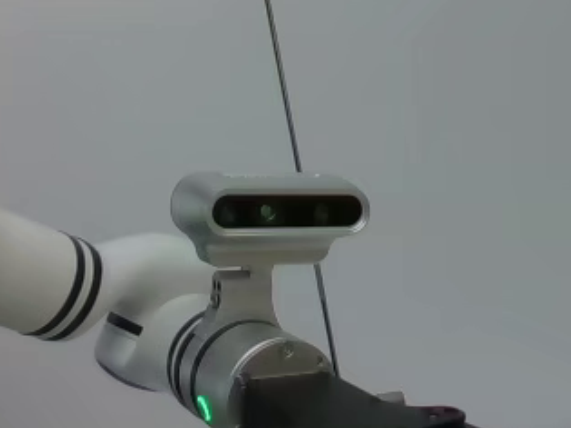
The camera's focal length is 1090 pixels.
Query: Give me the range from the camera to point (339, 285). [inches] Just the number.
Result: 36.1
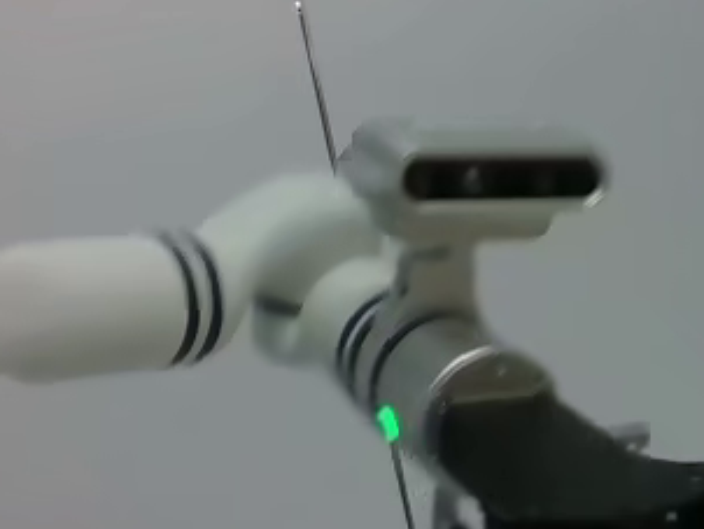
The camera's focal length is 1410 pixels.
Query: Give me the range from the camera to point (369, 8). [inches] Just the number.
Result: 36.4
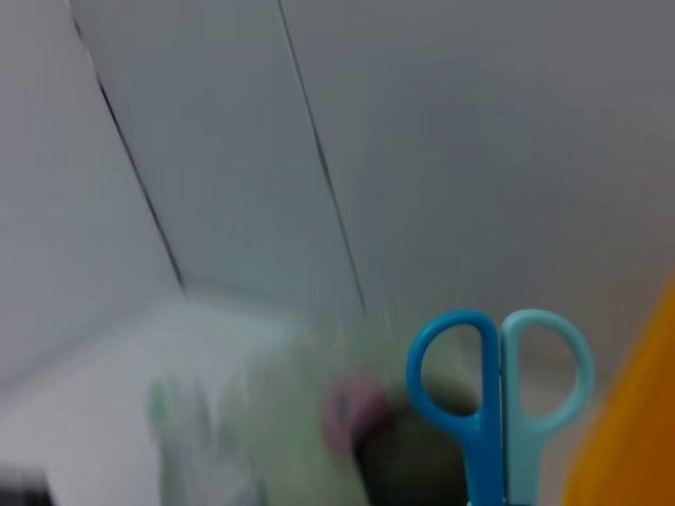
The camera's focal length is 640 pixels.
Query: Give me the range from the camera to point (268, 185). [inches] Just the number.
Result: 28.3
